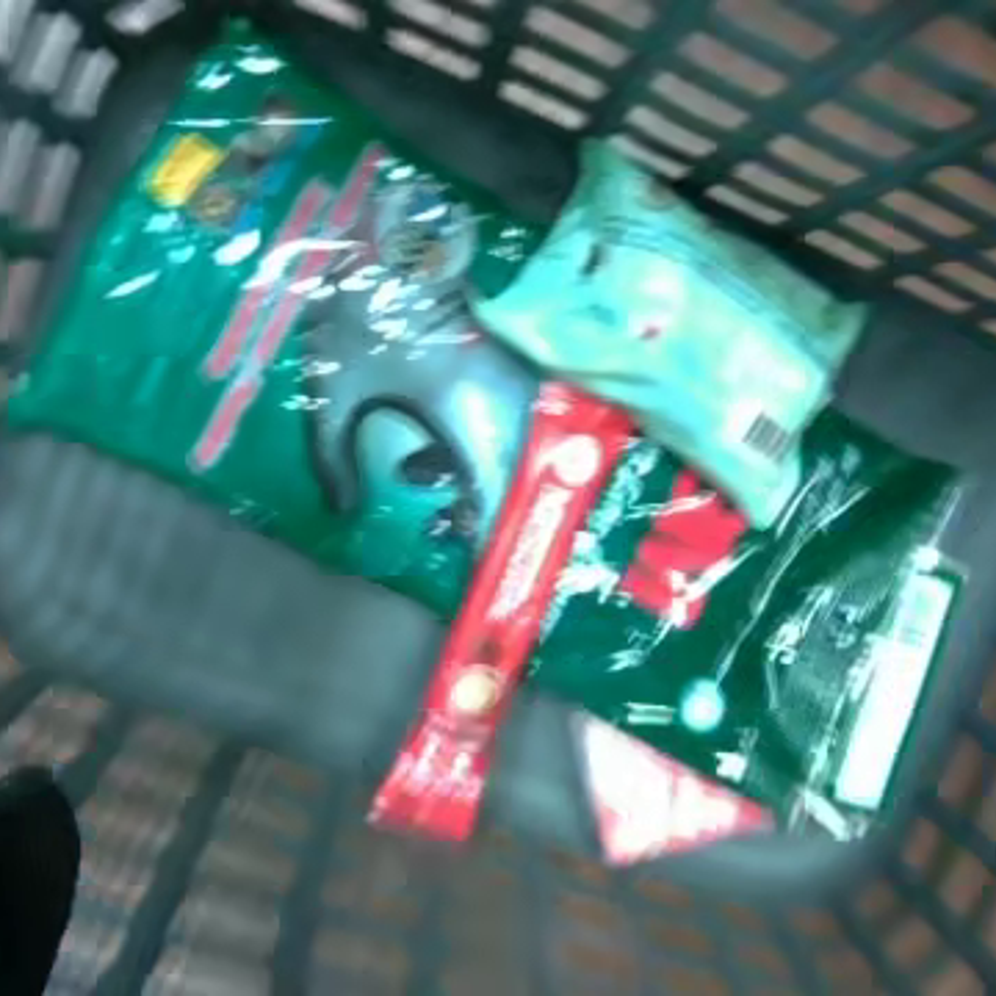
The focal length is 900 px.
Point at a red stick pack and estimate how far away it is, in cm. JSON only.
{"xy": [513, 596], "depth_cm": 29.8}
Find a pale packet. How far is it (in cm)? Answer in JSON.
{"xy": [665, 291], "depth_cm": 28.5}
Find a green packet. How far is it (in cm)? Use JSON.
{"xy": [250, 308], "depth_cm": 27.9}
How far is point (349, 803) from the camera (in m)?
0.288
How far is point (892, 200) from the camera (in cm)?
24.8
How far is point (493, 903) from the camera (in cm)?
27.3
